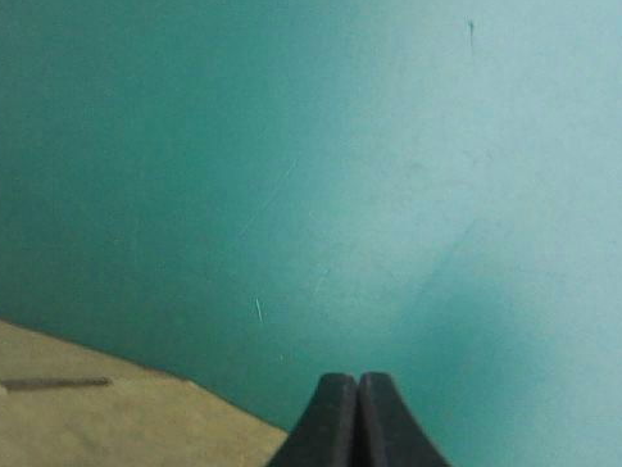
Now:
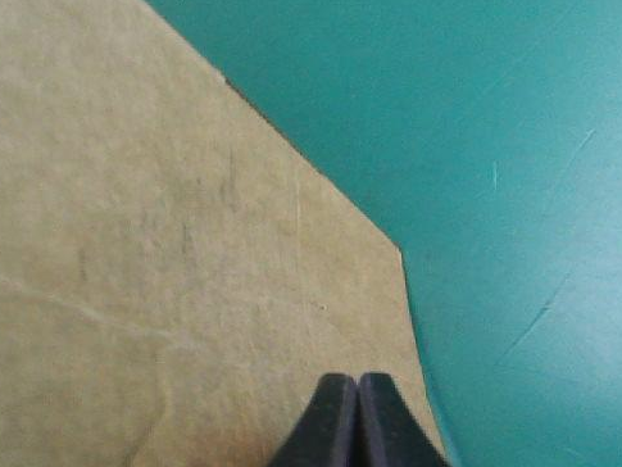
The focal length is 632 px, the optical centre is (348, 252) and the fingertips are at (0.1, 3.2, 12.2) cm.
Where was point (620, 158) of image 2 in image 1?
[352, 290]
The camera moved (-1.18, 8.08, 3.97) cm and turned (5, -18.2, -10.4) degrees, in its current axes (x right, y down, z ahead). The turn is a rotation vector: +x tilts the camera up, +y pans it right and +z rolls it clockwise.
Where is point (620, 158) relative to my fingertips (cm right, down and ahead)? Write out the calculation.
Match in image 1: (352, 290)
Lens distortion: small
Corrected for the turn = (352, 290) rotated by (-5, 18.2, 10.4) degrees = (547, 369)
Disparity in y = 369 − 158 = 211 px
Pixels from centre = 369 − 252 = 117 px
Depth = (focal length × move down − pixels from centre × move ahead) / disparity = (632 × 8.08 − 117 × 3.97) / 211 = (5106.56 − 464.49) / 211 = 4642.07 / 211 = 22.0 cm
Right of the camera = (x − centre x) × depth / focal length = (620 − 348) × 22.0 / 632 = 9.5 cm
Down from the camera = (y − centre y) × depth / focal length = (158 − 252) × 22.0 / 632 = -3.3 cm
Offset = (right, down, depth) − fingertips = (9.5, -3.3, 22.0) − (0.1, 3.2, 12.2) = (9.4, -6.5, 9.8) cm
If I closed now, would that point be between the fingertips? no
